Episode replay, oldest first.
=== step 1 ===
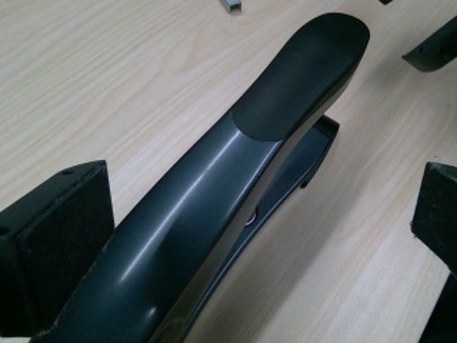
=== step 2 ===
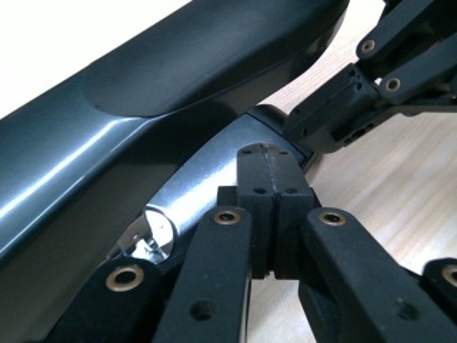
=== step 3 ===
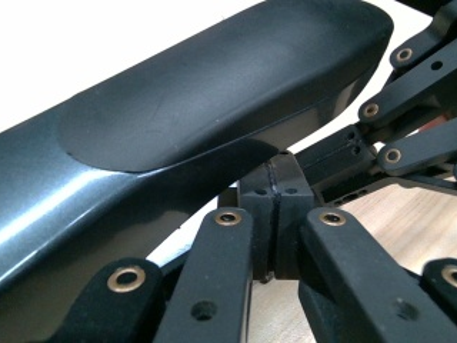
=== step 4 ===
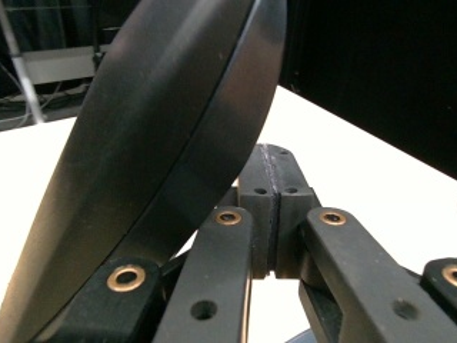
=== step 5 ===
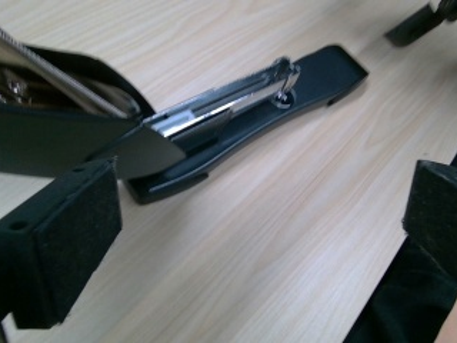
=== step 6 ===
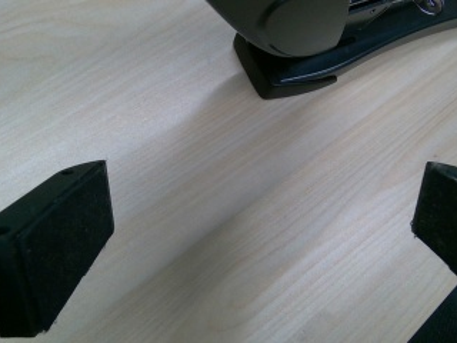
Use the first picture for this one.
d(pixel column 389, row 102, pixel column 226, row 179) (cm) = 19
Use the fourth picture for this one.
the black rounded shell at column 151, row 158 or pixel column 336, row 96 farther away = pixel column 336, row 96
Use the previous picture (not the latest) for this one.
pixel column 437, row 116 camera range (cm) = 29
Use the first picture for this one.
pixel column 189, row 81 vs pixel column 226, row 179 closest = pixel column 226, row 179
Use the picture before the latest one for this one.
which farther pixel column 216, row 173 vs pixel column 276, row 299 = pixel column 216, row 173
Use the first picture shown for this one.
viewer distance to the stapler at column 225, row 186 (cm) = 12
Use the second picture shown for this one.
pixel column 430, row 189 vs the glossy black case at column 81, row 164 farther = pixel column 430, row 189
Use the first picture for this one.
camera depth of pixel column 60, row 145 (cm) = 23
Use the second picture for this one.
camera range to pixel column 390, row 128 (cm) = 19
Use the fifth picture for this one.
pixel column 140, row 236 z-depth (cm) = 20
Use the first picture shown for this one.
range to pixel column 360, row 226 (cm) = 20
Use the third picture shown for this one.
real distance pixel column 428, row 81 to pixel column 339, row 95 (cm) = 4
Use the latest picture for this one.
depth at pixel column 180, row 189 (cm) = 16
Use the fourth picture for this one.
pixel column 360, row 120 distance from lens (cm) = 124
